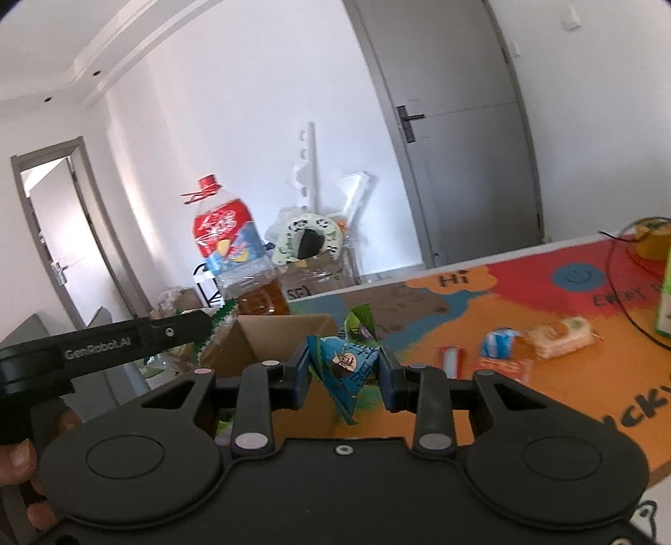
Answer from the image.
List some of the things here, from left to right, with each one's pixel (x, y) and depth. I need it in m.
1. cardboard box: [188, 299], 2.433 m
2. plastic drink bottle: [225, 233], 0.480 m
3. cardboard box: [252, 339], 0.414 m
4. white plastic bracket: [304, 177], 1.819 m
5. cardboard box: [320, 273], 1.847 m
6. gray door: [443, 61], 1.455 m
7. red snack packet: [451, 357], 0.332 m
8. red snack packet: [518, 370], 0.282 m
9. clear plastic bread package: [558, 338], 0.282 m

